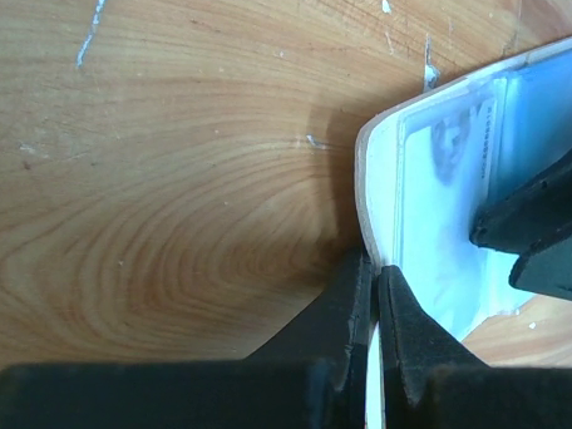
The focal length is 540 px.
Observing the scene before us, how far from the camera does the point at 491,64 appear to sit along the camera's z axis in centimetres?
17.3

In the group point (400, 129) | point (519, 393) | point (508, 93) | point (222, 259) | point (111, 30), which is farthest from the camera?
point (508, 93)

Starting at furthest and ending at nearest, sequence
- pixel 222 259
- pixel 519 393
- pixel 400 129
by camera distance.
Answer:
1. pixel 400 129
2. pixel 222 259
3. pixel 519 393

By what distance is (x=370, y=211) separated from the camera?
140mm

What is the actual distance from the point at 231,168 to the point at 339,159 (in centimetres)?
3.2

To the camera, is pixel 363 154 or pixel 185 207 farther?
pixel 363 154

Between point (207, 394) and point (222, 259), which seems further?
point (222, 259)

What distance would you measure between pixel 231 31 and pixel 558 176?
0.126m

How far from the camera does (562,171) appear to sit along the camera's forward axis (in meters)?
0.176

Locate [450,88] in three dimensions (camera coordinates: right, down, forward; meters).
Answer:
(0.049, -0.037, 0.154)

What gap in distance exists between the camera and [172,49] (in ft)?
0.335

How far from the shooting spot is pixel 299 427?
3.6 cm

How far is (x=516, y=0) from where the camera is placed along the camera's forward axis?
0.570 ft

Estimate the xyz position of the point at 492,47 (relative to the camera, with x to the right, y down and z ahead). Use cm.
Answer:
(6.9, -5.6, 17.1)

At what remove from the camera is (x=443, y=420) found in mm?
32

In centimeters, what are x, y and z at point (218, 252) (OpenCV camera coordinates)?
(-1.4, 0.8, 12.0)

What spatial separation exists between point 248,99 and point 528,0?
4.88 inches

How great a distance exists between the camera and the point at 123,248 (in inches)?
4.19

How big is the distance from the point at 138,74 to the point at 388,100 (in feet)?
0.227

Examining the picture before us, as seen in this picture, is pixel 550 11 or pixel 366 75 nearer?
pixel 366 75

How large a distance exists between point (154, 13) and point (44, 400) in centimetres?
7.8

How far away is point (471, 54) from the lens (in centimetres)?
16.4

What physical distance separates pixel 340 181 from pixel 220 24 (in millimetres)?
51
